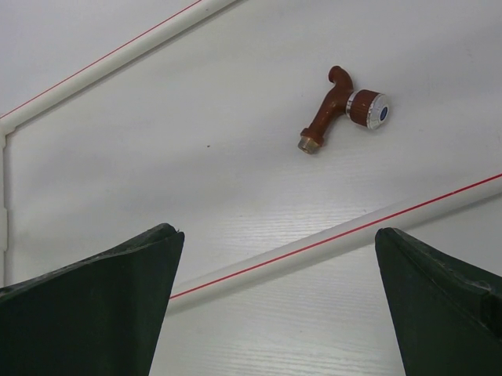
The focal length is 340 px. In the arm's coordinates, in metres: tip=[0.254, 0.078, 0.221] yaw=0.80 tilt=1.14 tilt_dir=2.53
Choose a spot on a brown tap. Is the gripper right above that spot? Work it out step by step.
Brown tap: pixel (363, 103)
Where the gripper would land: (352, 252)
Offset right in the picture ≈ 0.023 m
Offset up in the picture ≈ 0.152 m
Picture right, in the arm's axes = (cos(yaw), sin(yaw)) = (cos(0.80), sin(0.80)) = (0.697, 0.717)
Picture up, in the arm's axes = (-sin(yaw), cos(yaw)) = (-0.717, 0.697)
Move = offset right × picture right + offset up × picture up = 0.023 × (0.697, 0.717) + 0.152 × (-0.717, 0.697) = (-0.093, 0.122) m
Target = tip + move = (0.254, 0.078) + (-0.093, 0.122) = (0.161, 0.200) m
Length of the move = √((-0.093)² + 0.122²) = 0.153 m
Lined up (within 0.02 m)? 0.153 ≥ 0.02, so no
